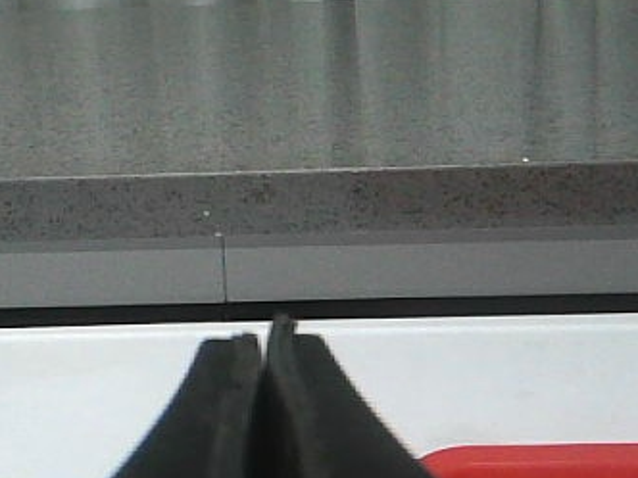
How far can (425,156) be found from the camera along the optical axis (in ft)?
1.81

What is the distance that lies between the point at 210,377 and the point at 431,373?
421 mm

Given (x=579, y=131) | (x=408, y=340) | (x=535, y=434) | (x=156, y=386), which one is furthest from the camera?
(x=579, y=131)

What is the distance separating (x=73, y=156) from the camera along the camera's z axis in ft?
1.88

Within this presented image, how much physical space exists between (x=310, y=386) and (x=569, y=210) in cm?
46.5

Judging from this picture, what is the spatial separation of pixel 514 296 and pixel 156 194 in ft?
0.74

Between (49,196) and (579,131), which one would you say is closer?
(49,196)

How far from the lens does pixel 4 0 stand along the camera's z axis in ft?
3.67

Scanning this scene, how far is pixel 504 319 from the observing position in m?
0.57

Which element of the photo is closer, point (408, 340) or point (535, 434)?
point (535, 434)

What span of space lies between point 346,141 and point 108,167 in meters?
0.15

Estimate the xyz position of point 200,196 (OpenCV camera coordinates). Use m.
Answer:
(-0.068, -0.024, 0.540)

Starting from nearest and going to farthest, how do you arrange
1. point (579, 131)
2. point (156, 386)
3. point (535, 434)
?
point (535, 434) < point (156, 386) < point (579, 131)

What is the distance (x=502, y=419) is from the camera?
480 mm

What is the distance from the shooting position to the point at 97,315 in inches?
23.09

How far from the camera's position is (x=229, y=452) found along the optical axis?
9.2 cm

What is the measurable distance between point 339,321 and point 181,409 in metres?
0.47

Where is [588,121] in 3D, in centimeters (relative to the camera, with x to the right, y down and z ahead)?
(17.1, -7.5, 60.9)

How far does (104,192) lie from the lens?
538 mm

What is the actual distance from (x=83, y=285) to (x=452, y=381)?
22.8 centimetres

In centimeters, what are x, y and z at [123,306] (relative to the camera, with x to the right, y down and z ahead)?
(-12.1, 4.2, 58.3)

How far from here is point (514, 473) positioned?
39.5 cm
